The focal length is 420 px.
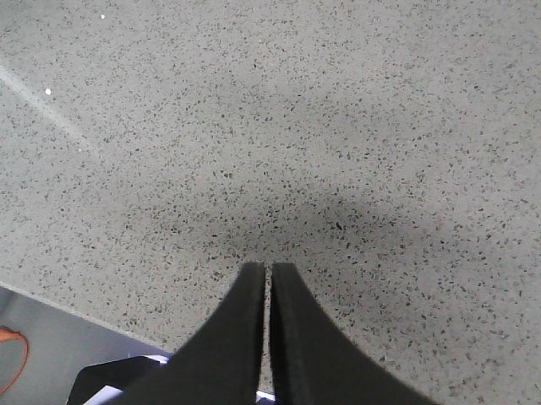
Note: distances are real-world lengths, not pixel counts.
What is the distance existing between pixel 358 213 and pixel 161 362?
15.6 centimetres

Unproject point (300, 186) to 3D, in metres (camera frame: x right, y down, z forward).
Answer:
(0.022, -0.005, 0.281)

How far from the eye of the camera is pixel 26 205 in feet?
0.994

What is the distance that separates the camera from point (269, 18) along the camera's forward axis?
0.336 metres

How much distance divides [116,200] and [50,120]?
95 mm

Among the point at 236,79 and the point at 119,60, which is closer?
the point at 236,79

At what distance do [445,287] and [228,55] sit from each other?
8.96 inches

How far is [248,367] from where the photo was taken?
2.57 inches

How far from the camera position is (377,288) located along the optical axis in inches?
9.76

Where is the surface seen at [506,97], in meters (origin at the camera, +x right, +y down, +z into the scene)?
(0.161, -0.064, 0.283)

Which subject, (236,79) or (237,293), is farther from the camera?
(236,79)

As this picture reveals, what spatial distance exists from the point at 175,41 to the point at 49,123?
11.8cm

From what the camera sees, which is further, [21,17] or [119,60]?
[21,17]

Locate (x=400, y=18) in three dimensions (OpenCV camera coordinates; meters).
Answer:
(0.101, -0.133, 0.319)

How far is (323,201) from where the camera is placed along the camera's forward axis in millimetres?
274

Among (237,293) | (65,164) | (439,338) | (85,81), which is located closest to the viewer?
(237,293)

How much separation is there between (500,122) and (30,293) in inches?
13.03

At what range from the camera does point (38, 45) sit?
14.17 inches

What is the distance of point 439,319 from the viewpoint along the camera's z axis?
0.237 metres

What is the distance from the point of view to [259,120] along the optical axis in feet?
0.997

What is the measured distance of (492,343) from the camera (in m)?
0.229

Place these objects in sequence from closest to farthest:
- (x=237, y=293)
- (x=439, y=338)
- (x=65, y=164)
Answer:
(x=237, y=293)
(x=439, y=338)
(x=65, y=164)

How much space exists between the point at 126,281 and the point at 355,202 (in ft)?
0.516
